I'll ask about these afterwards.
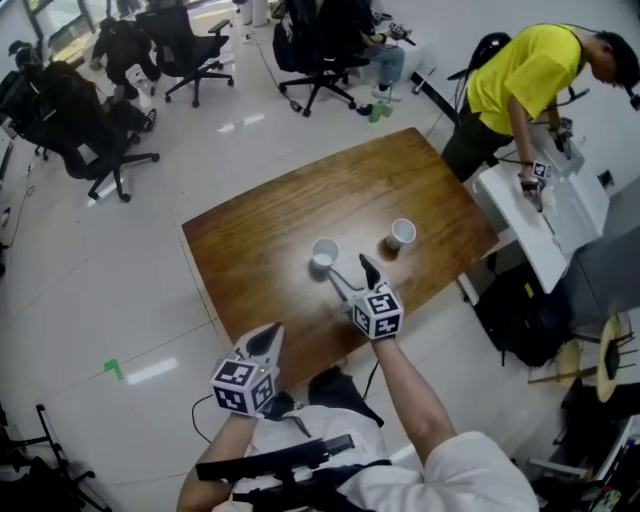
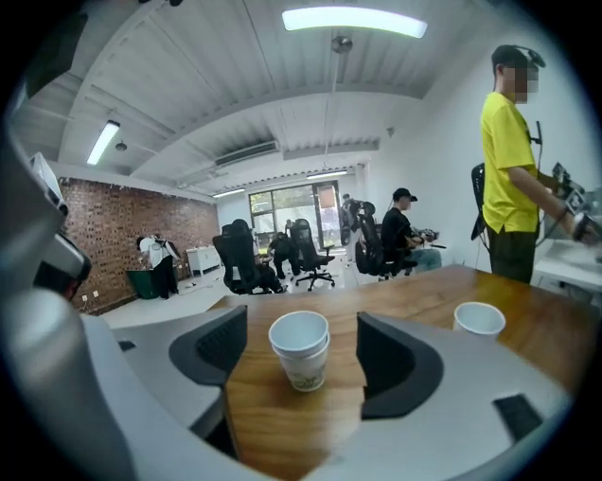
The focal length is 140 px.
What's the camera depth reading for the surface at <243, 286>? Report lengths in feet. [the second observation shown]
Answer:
5.1 feet
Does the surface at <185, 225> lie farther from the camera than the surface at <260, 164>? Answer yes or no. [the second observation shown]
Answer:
yes
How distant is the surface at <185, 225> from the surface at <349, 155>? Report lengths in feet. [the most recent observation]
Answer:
17.3 feet
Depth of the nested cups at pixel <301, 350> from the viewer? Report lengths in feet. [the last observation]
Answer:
0.4 feet
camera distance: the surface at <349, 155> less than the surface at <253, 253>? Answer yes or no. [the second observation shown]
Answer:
no
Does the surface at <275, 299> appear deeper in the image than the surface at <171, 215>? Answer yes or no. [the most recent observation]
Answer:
no
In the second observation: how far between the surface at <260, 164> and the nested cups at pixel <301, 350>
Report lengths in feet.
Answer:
11.4 feet
